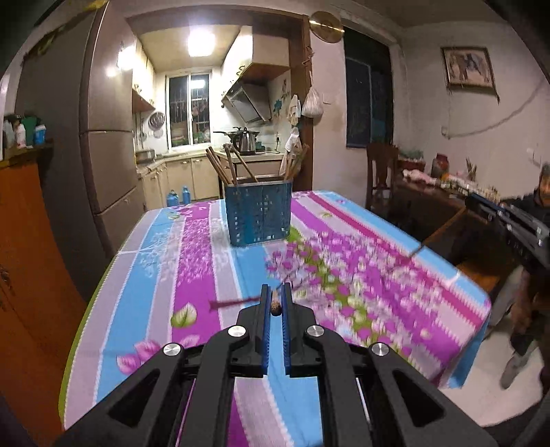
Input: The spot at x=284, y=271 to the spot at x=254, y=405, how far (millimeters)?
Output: About 254 millimeters apart.
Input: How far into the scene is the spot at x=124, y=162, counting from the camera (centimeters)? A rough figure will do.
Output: It's roughly 90 centimeters from the lens.
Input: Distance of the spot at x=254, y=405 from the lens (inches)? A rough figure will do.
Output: It's about 7 inches away.
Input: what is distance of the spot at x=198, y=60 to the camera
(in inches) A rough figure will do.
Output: Looks like 89 inches.
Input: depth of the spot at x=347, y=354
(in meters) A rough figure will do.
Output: About 0.06 meters.
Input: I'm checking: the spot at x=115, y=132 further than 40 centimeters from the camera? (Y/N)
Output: Y.
